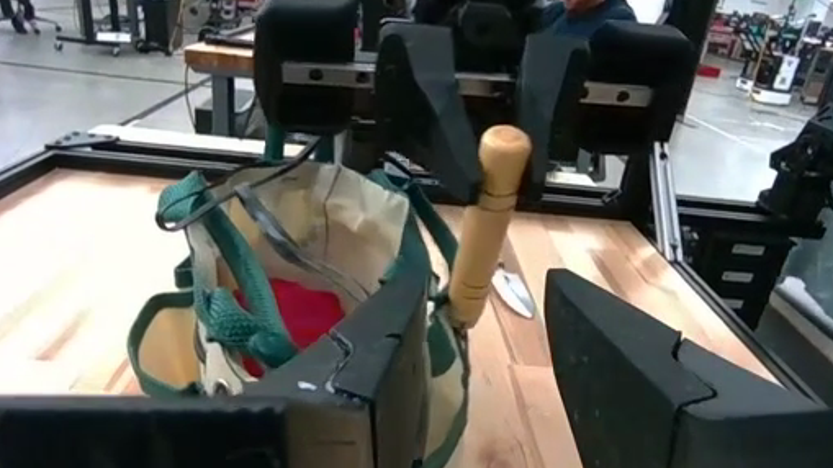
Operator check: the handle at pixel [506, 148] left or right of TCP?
right
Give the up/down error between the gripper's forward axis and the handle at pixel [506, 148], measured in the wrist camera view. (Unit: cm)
up 1.5
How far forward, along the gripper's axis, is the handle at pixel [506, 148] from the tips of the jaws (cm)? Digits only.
7.2
